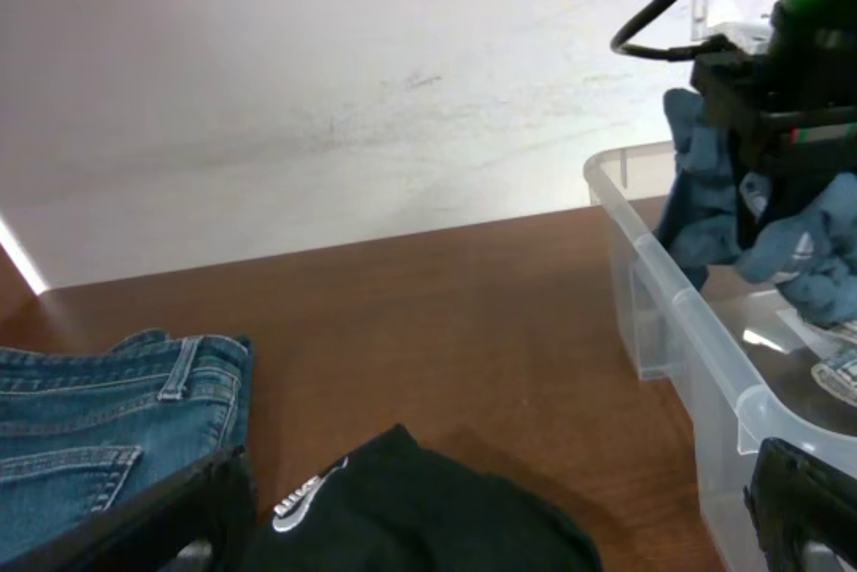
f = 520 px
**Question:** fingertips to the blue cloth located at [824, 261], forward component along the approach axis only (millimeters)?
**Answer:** About 170 mm, forward only.

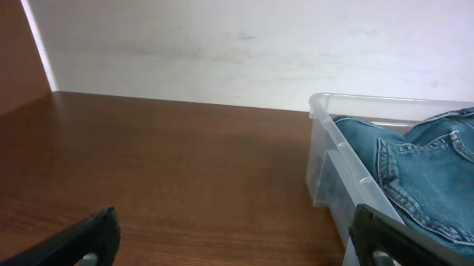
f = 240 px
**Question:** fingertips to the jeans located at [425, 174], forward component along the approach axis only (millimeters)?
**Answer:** About 143 mm, forward only.

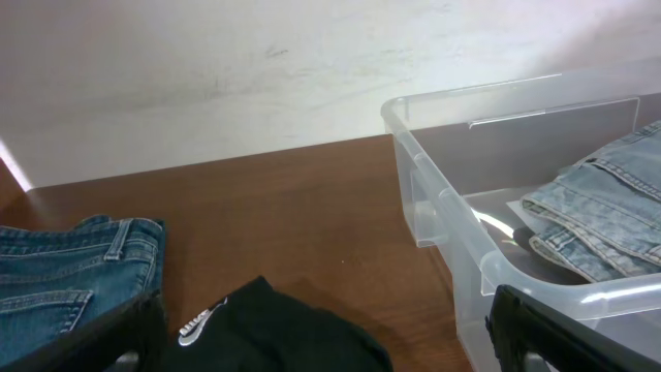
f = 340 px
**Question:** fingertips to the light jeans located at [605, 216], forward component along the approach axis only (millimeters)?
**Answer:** About 181 mm, forward only.

